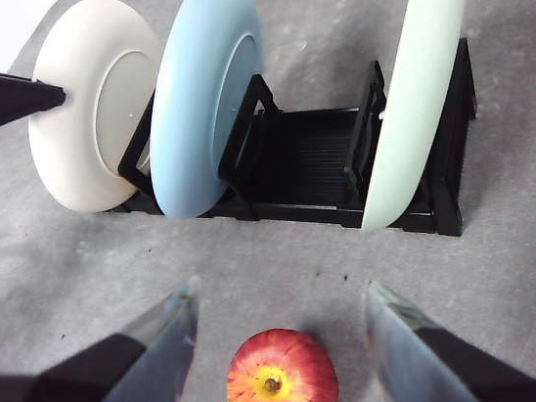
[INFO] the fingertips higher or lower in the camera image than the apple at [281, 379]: Higher
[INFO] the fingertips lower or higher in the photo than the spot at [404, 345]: Higher
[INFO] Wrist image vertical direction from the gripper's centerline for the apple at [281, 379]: Down
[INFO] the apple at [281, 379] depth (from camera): 27.3 cm
